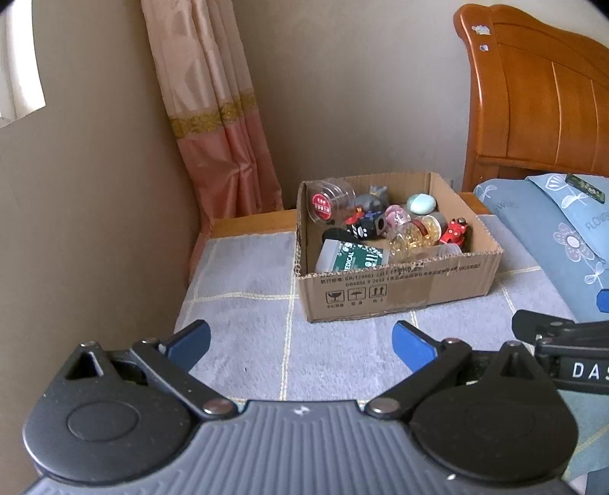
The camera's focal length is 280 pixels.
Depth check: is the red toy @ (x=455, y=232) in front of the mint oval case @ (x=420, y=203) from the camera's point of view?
Yep.
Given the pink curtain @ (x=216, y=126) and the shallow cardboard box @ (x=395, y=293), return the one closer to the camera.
The shallow cardboard box is closer.
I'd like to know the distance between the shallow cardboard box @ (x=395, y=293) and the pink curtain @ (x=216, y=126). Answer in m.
Around 0.566 m, point to point.
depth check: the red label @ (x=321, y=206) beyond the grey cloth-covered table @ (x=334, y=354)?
Yep.
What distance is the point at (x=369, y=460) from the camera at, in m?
0.043 m, roughly.
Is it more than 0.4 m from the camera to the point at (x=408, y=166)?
Yep.
